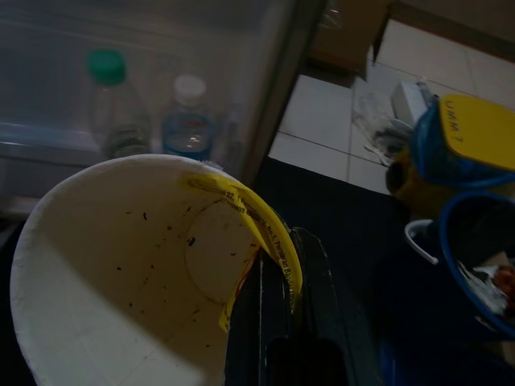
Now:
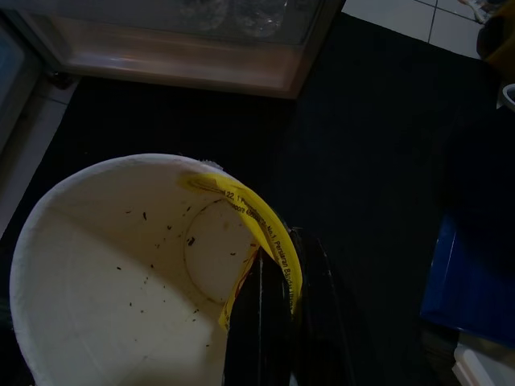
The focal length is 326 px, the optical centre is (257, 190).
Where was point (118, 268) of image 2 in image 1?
moved
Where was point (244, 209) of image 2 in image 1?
moved
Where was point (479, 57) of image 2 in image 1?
[389, 193]
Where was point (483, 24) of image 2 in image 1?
[387, 167]
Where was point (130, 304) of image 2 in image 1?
moved
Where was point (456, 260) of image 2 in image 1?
out of view
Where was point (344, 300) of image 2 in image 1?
on the gripper
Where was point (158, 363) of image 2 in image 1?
moved
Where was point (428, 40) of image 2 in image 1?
[347, 180]
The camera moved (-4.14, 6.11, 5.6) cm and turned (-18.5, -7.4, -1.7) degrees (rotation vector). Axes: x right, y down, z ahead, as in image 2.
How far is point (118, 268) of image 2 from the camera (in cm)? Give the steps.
Match in image 1: it moved, so can't triangulate
Estimated depth ≈ 13.0 cm
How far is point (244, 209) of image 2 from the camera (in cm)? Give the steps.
Match in image 1: it moved, so can't triangulate
Estimated depth ≈ 7.5 cm
